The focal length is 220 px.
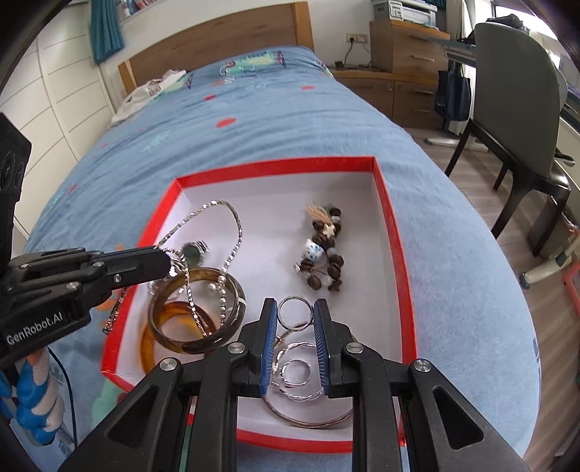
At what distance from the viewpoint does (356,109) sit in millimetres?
374

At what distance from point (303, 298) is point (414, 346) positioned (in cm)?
8.2

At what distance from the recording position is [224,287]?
0.16 m

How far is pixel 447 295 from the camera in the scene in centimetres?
13.3

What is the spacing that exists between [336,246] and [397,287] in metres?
0.06

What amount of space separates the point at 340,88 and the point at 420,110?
1.12 metres

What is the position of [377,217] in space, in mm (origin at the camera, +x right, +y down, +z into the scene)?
(66, -24, 170)

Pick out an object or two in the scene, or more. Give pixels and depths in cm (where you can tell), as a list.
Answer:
- red box [384, 203]: 15.1 cm
- chain [240, 232]

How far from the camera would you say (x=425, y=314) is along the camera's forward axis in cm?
12.8

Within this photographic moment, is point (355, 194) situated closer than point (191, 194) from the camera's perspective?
Yes

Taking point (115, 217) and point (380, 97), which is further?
point (380, 97)

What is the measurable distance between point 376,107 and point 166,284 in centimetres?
159.3

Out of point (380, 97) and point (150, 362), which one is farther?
point (380, 97)

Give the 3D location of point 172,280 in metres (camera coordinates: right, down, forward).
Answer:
(-0.099, 0.027, 0.160)

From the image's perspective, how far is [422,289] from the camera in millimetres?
139

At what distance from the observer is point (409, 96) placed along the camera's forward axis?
3.713 feet

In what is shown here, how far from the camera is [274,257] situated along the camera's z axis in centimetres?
17.5

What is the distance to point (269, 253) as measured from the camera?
178 mm
